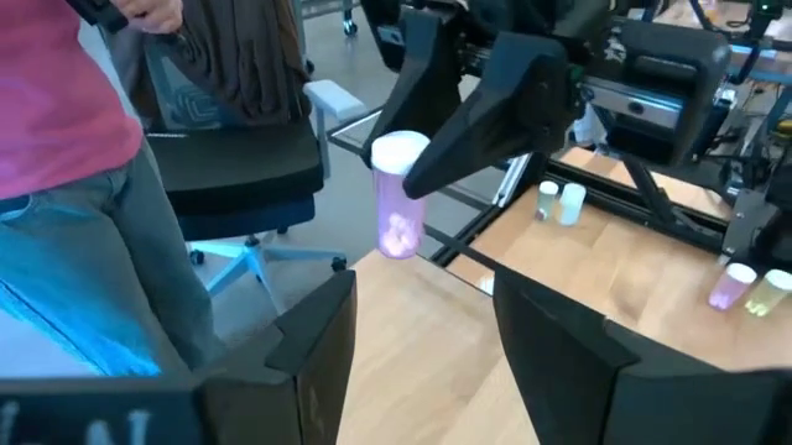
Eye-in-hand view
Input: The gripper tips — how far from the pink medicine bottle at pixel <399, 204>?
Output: 0.080 m
